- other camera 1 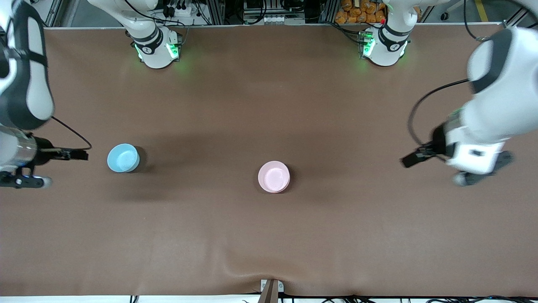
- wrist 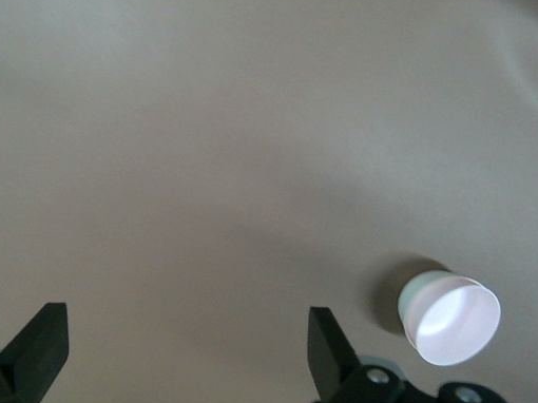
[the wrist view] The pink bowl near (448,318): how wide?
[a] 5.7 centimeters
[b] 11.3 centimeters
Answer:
[b] 11.3 centimeters
